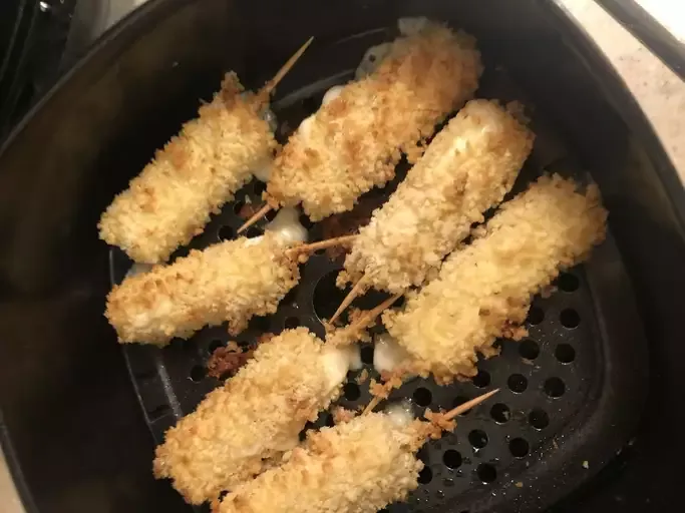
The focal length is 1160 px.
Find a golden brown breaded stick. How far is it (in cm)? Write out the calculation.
Position in the image: (497, 278)
Edge pixels: (411, 358), (594, 185)
Span in pixels = sqrt((594 - 411)^2 + (358 - 185)^2) = 252 px
Physical span: about 8.5 cm
Distance = focal length * physical span / span in pixels = 1160 * 8.5 / 252 = 39.1 cm
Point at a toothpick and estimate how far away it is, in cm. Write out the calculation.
Position in the image: (468, 405)
Edge pixels: (444, 418), (498, 389)
Span in pixels = sqrt((498 - 444)^2 + (418 - 389)^2) = 61 px
Physical span: about 2.1 cm
Distance = focal length * physical span / span in pixels = 1160 * 2.1 / 61 = 39.9 cm
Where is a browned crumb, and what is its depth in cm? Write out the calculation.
Position in the image: (227, 361)
Edge pixels: (207, 370), (253, 351)
Span in pixels = sqrt((253 - 207)^2 + (370 - 351)^2) = 50 px
Physical span: about 1.8 cm
Distance = focal length * physical span / span in pixels = 1160 * 1.8 / 50 = 41.8 cm
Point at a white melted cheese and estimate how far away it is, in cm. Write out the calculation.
Position in the image: (288, 226)
Edge pixels: (276, 214), (303, 241)
Span in pixels = sqrt((303 - 276)^2 + (241 - 214)^2) = 38 px
Physical span: about 1.4 cm
Distance = focal length * physical span / span in pixels = 1160 * 1.4 / 38 = 42.7 cm
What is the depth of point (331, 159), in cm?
40.7
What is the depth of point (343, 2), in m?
0.413
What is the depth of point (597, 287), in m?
0.408
